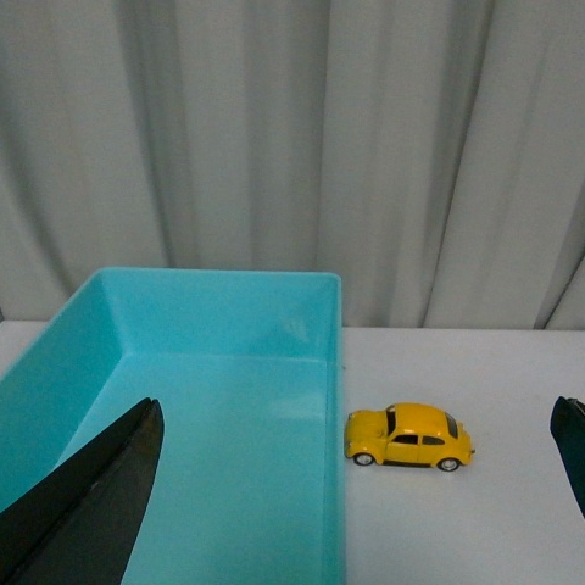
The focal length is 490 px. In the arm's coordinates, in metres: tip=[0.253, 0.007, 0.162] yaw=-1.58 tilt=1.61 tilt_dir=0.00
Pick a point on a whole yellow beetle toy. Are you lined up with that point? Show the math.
Whole yellow beetle toy: pixel (408, 438)
Spot straight below the gripper: below the picture
Gap right in the picture ≈ 0.076 m
Gap up in the picture ≈ 0.211 m
Picture right, in the arm's axes = (cos(yaw), sin(yaw)) = (cos(-1.58), sin(-1.58)) = (-0.009, -1.000)
Picture up, in the arm's axes = (-sin(yaw), cos(yaw)) = (1.000, -0.009)
Move = gap right × picture right + gap up × picture up = 0.076 × (-0.009, -1.000) + 0.211 × (1.000, -0.009) = (0.210, -0.078) m
New position = tip + move = (0.253, 0.007) + (0.210, -0.078) = (0.463, -0.071) m
Distance to move = √(0.210² + (-0.078)²) = 0.224 m
Lined up (within 0.02 m)? 0.224 ≥ 0.02, so no
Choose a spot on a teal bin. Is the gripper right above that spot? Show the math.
Teal bin: pixel (216, 278)
Spot straight below the gripper: below the picture
Gap right in the picture ≈ -0.094 m
Gap up in the picture ≈ 0.346 m
Picture right, in the arm's axes = (cos(yaw), sin(yaw)) = (cos(-1.58), sin(-1.58)) = (-0.009, -1.000)
Picture up, in the arm's axes = (-sin(yaw), cos(yaw)) = (1.000, -0.009)
Move = gap right × picture right + gap up × picture up = -0.094 × (-0.009, -1.000) + 0.346 × (1.000, -0.009) = (0.347, 0.091) m
New position = tip + move = (0.253, 0.007) + (0.347, 0.091) = (0.600, 0.098) m
Distance to move = √(0.347² + 0.091²) = 0.359 m
Lined up (within 0.02 m)? 0.359 ≥ 0.02, so no
